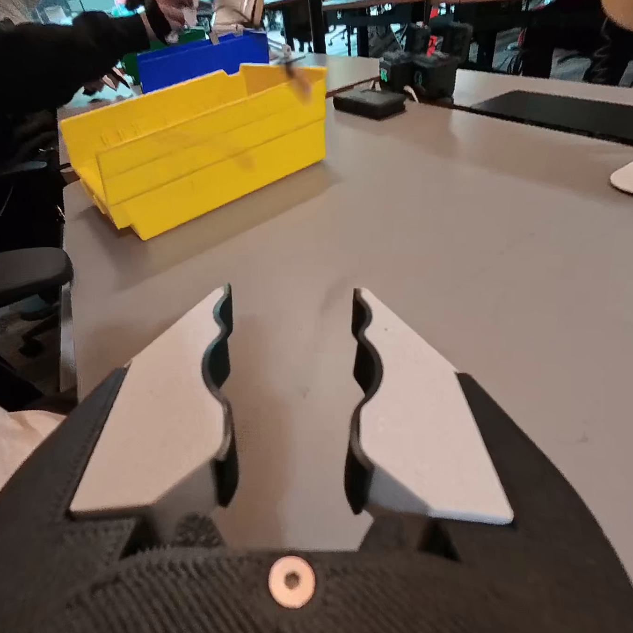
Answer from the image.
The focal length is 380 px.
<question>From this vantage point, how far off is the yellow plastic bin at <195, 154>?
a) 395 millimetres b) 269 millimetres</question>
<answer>a</answer>
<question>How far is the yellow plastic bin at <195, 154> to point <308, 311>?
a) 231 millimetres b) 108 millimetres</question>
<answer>a</answer>
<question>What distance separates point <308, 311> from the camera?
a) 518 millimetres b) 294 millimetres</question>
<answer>b</answer>
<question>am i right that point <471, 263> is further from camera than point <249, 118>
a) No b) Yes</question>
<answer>a</answer>
